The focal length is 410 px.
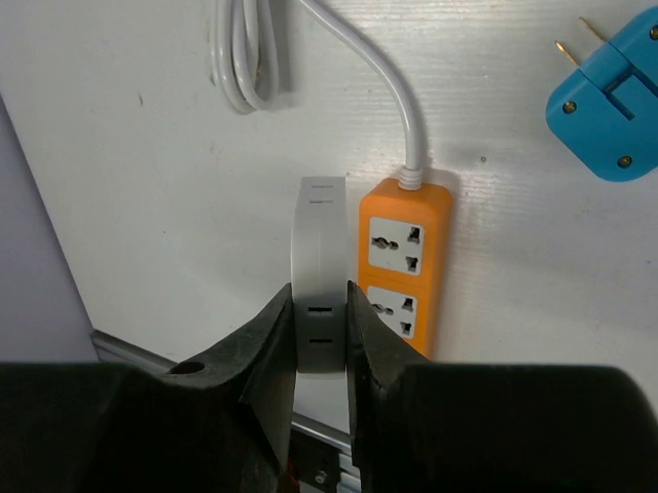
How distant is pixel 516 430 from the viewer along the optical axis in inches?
1.20

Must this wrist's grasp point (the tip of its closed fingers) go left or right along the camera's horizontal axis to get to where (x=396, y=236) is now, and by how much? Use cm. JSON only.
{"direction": "right", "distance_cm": 4.0}

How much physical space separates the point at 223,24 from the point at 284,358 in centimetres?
19.8

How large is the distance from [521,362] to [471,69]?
191mm

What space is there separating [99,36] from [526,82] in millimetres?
325

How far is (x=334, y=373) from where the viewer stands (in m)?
0.135

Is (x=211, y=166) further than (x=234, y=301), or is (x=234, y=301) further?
(x=234, y=301)

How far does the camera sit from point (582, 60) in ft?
0.620

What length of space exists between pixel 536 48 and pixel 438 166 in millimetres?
77

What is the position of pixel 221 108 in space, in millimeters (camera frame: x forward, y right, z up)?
(299, -86, 101)

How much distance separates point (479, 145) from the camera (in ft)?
0.743

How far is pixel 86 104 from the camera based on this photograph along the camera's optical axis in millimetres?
368

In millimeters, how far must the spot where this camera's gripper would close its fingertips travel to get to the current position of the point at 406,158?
128

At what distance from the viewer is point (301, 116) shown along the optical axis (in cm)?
27.1

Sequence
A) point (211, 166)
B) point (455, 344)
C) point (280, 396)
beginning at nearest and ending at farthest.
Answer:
point (280, 396), point (455, 344), point (211, 166)

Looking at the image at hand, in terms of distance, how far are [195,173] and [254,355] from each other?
11.32 inches

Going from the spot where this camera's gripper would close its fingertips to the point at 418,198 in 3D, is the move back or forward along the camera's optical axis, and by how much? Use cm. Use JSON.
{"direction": "forward", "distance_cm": 8.1}

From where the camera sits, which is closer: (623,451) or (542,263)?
(623,451)

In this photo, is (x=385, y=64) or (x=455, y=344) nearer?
(x=385, y=64)

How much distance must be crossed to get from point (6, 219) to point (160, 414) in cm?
55.3

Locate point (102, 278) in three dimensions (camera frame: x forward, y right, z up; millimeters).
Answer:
(496, -290, -43)

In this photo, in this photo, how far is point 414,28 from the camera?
216 millimetres

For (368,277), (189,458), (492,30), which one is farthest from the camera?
(368,277)

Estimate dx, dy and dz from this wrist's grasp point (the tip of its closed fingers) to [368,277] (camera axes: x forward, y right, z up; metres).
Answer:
(0.114, 0.026, -0.003)

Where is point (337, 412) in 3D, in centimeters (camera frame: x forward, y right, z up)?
(39.1, 0.1, -16.3)

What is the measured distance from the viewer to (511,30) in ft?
0.645

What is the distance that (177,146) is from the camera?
0.336m
